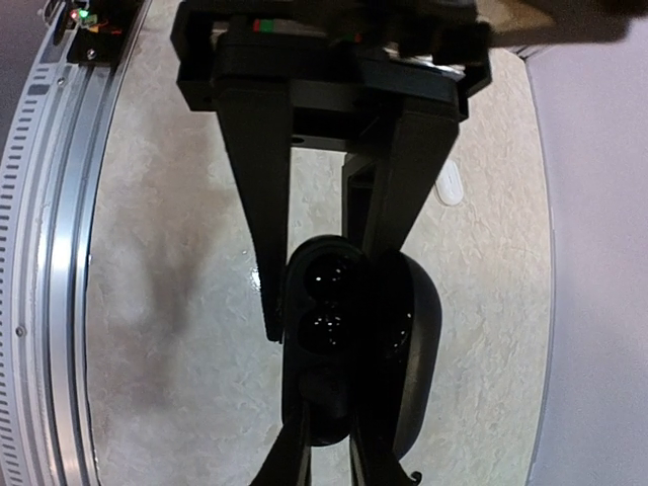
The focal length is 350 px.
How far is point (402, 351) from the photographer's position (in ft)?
0.26

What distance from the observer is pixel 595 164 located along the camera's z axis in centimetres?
49.2

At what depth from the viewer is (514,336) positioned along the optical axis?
0.49m

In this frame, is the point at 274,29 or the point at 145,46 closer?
the point at 274,29

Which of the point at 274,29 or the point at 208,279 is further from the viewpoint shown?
the point at 208,279

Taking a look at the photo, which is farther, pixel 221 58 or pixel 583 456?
pixel 583 456

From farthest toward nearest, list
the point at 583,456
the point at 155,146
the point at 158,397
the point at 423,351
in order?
the point at 583,456 > the point at 155,146 > the point at 158,397 > the point at 423,351

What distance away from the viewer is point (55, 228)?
10.85 inches

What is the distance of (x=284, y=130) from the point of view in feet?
0.28

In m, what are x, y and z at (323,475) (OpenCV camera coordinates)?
(-0.002, 0.282, 0.352)

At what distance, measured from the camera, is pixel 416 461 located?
40.1 centimetres

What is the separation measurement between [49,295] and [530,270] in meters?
0.68

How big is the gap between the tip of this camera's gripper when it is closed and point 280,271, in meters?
0.05

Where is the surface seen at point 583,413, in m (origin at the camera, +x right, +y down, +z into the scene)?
(0.473, 0.315, 0.455)

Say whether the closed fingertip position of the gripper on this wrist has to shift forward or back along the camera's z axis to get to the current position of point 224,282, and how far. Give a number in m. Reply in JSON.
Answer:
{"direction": "forward", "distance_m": 0.245}

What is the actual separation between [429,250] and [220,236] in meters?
0.26

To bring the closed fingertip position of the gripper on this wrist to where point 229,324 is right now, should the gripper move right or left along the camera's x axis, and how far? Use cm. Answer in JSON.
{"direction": "left", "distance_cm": 9.9}

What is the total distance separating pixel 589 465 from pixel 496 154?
59.9 cm

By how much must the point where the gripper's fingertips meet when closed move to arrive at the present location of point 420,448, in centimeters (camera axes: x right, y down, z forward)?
(13.0, 23.1, 31.2)

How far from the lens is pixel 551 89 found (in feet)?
1.90

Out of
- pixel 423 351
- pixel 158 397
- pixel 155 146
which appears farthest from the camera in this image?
pixel 155 146

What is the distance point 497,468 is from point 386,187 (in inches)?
24.31

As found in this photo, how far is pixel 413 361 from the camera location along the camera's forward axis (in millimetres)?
77

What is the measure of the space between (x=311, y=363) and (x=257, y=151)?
0.197ft

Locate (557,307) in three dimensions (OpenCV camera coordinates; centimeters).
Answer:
(44.8, 12.6, 55.6)

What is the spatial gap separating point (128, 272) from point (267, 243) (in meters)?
0.27

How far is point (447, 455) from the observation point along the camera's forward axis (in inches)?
16.59
